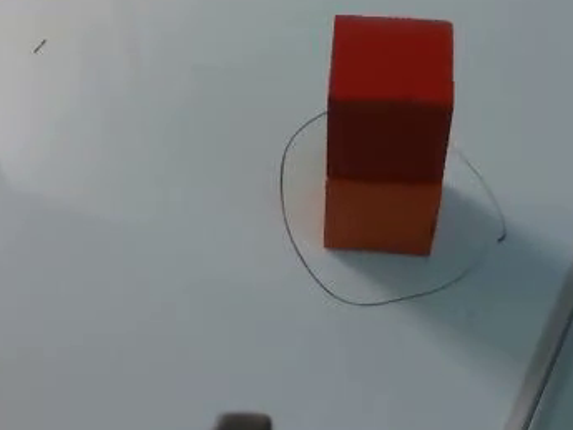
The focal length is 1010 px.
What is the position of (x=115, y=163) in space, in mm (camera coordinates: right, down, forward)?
(-85, -26, 507)

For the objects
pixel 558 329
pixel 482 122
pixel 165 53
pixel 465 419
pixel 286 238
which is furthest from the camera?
pixel 165 53

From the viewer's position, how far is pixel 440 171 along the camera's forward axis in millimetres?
414

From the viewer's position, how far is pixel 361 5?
22.81 inches

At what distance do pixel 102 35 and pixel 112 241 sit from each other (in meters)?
0.149

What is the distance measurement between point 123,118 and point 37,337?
0.445ft

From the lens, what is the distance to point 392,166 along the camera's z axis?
1.357ft

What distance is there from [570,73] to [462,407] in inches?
8.36

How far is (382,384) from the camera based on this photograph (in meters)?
0.422

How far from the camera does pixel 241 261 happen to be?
1.526 ft

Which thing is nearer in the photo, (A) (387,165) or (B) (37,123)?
(A) (387,165)

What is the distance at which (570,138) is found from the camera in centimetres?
50.8

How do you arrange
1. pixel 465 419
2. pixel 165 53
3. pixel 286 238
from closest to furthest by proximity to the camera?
pixel 465 419 → pixel 286 238 → pixel 165 53

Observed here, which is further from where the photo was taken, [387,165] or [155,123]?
[155,123]

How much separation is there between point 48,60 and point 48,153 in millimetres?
71

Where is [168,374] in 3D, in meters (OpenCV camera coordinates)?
(-0.050, 0.068, 0.429)

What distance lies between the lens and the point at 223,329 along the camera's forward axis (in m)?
0.442

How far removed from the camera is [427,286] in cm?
45.2

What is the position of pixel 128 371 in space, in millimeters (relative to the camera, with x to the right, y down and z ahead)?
(-67, 66, 431)

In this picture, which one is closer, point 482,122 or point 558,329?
point 558,329

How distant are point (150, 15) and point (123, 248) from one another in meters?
0.168

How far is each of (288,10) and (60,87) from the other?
0.443 feet

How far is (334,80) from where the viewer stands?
15.53 inches
